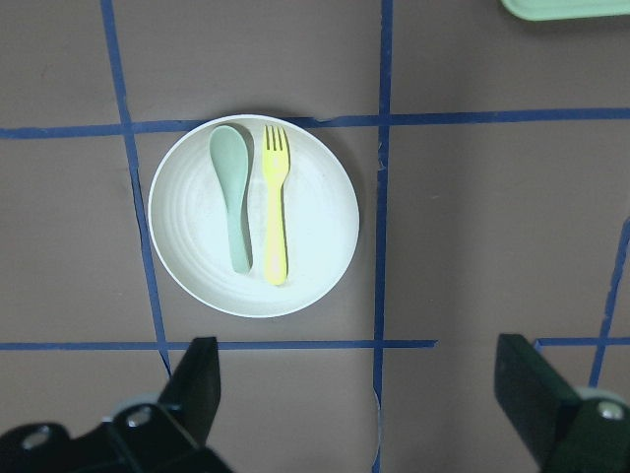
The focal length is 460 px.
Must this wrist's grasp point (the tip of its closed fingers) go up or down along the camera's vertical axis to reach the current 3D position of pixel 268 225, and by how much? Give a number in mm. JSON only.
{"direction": "up", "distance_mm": 48}

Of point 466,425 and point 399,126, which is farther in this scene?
point 466,425

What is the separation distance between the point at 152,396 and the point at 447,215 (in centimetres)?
39.0

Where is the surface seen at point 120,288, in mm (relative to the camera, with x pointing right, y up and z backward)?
(-215, -56, -488)

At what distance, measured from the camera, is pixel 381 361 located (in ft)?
1.671

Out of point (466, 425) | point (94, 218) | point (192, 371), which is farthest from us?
point (466, 425)

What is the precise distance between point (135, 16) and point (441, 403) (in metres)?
0.501

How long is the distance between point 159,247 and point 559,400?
399 millimetres

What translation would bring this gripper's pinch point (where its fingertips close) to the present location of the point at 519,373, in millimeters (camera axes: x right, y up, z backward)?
(43, 0, 32)

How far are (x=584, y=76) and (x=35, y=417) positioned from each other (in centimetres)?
69.3

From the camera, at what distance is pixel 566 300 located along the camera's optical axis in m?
0.477

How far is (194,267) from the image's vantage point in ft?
1.533

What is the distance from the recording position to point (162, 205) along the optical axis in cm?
43.8

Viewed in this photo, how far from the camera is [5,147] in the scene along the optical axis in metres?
0.437

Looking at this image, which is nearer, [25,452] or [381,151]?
[25,452]

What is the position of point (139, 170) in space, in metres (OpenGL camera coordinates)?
(-0.177, 0.062, -0.445)

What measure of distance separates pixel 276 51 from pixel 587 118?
28.6 centimetres

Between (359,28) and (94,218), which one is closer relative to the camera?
(359,28)

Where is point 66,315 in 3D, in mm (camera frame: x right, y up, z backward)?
(-279, -88, -500)

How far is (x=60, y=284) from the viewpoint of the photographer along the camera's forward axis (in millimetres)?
487

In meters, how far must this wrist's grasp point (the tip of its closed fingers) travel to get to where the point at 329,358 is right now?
0.365

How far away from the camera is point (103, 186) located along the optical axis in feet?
1.476

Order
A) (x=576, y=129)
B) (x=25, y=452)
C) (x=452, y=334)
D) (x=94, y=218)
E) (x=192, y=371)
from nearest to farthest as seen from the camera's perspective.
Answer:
1. (x=25, y=452)
2. (x=192, y=371)
3. (x=576, y=129)
4. (x=94, y=218)
5. (x=452, y=334)

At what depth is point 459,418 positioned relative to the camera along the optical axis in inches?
20.98

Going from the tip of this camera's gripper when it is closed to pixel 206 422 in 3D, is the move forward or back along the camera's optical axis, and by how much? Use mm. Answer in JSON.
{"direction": "back", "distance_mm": 31}

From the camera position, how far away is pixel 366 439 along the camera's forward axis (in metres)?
0.547

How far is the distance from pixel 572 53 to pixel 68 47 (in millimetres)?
441
